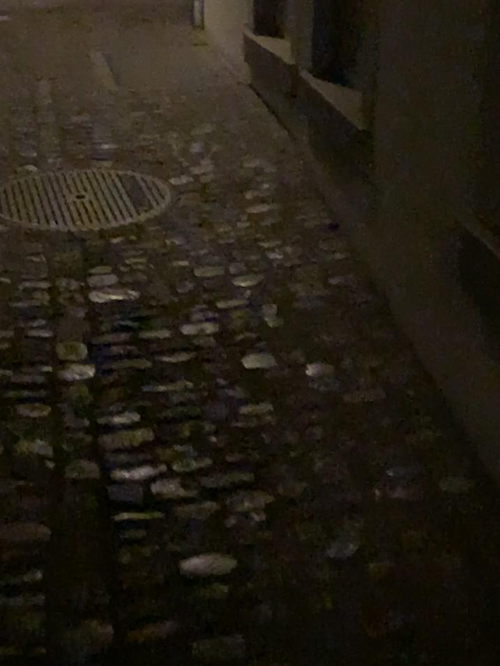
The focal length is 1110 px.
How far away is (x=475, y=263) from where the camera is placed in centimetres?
229

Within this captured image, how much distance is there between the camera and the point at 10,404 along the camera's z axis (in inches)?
103

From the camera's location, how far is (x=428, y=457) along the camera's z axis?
2.38m

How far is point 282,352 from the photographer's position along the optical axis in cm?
286

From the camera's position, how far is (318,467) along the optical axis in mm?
2357

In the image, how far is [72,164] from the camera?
14.8ft

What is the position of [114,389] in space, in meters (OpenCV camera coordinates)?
(-0.33, 0.14, 2.70)

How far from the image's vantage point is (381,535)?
6.96 feet

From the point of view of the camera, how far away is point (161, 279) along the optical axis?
3.35 m

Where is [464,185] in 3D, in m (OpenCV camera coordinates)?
(0.45, -0.31, 2.36)

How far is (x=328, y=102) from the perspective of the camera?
12.9 feet

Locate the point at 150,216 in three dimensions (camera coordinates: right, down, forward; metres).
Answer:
(-0.35, -0.40, 3.89)
